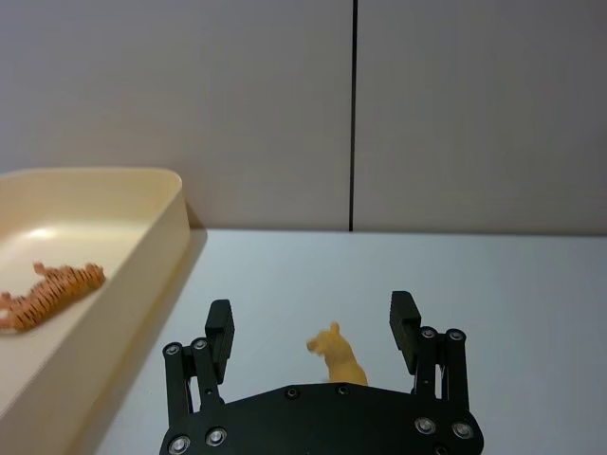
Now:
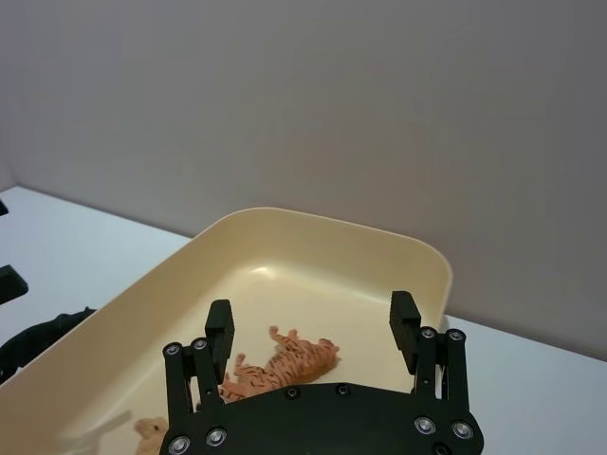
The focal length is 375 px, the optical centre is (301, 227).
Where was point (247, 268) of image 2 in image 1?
[23, 233]
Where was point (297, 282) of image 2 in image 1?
[75, 236]
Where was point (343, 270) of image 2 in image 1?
[114, 214]
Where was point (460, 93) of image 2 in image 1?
[145, 42]
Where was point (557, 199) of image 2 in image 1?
[239, 117]
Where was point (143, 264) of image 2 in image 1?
out of view
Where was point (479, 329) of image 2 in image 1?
[230, 236]
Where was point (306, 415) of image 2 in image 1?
on the gripper
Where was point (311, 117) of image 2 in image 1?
[38, 77]
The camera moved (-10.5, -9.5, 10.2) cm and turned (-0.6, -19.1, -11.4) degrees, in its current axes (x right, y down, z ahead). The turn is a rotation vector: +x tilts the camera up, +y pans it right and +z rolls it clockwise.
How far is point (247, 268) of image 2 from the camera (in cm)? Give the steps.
Same point in image 1: (23, 233)
Lens distortion: small
Without the rotation = (23, 233) rotated by (0.6, 19.1, 11.4) degrees = (186, 193)
Shift in y = 193 - 268 = -75 px
Pixels from centre = 193 - 227 = -34 px
Depth = (focal length × move down - pixels from centre × move ahead) / shift = (375 × (-9.5) - (-34) × 10.2) / (-75) = (-3562.5 - (-346.8)) / (-75) = -3215.7 / (-75) = 42.9 cm
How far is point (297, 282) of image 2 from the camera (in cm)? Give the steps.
Same point in image 1: (75, 236)
Lens distortion: small
Without the rotation = (75, 236) rotated by (0.6, 19.1, 11.4) degrees = (223, 203)
Shift in y = 203 - 282 = -79 px
Pixels from centre = 203 - 227 = -24 px
Depth = (focal length × move down - pixels from centre × move ahead) / shift = (375 × (-9.5) - (-24) × 10.2) / (-79) = (-3562.5 - (-244.8)) / (-79) = -3317.7 / (-79) = 42.0 cm
